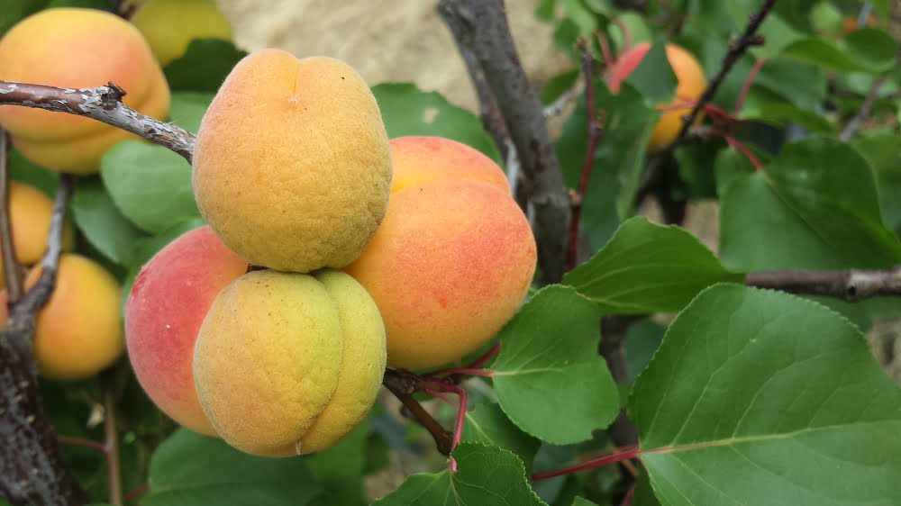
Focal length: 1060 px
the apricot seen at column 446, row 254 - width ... 2.0 in.
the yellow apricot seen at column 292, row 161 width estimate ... 1.8 in.
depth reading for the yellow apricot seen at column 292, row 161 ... 8.4 in.
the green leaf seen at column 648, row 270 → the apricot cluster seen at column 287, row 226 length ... 4.5 in.
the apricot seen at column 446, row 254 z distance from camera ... 9.4 in.
